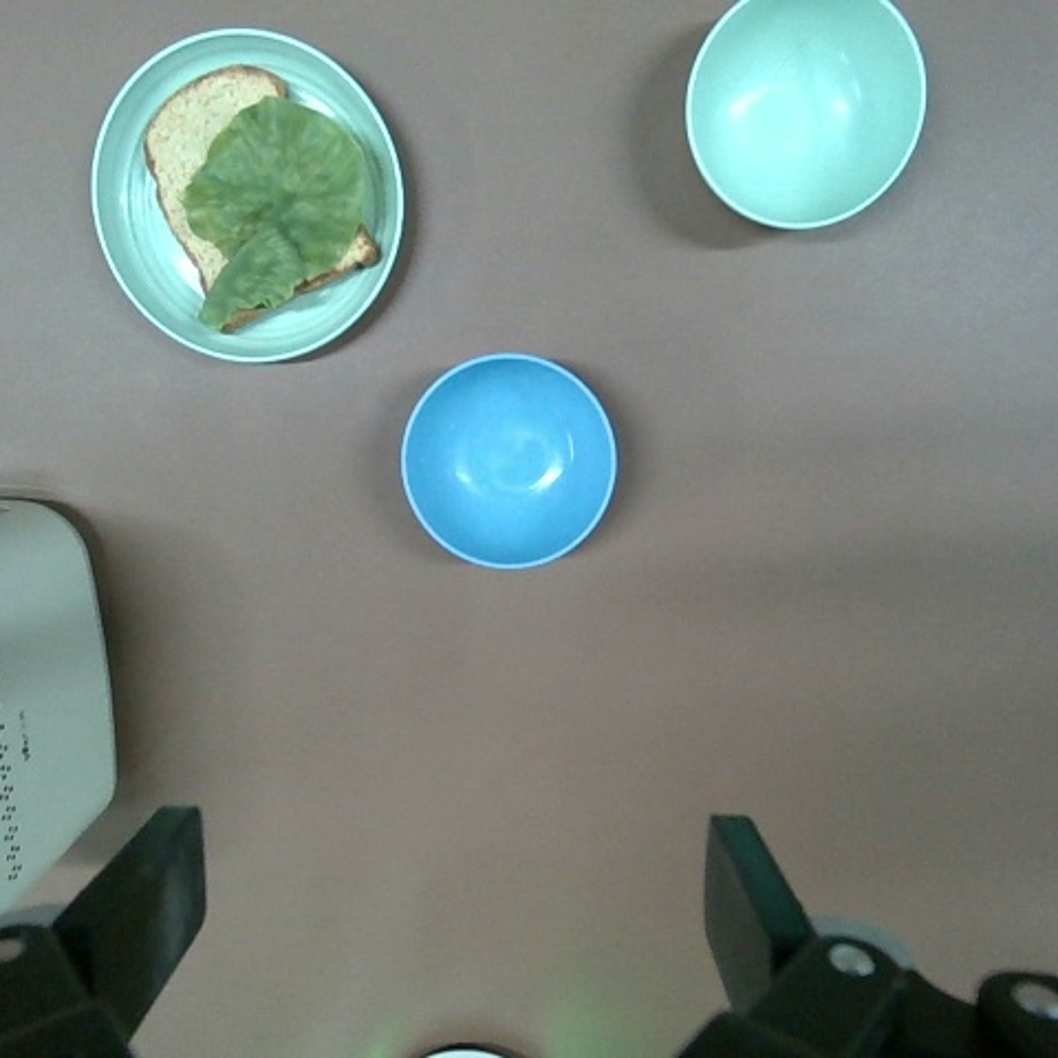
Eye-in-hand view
I'm curious how wide the blue bowl at pixel (510, 439) is.
136 millimeters.

Tell me the distance between the camera and the lighter mint bowl at pixel (807, 89).
520 millimeters.

How far back from the lens is the blue bowl at pixel (510, 439)?
567 millimeters.

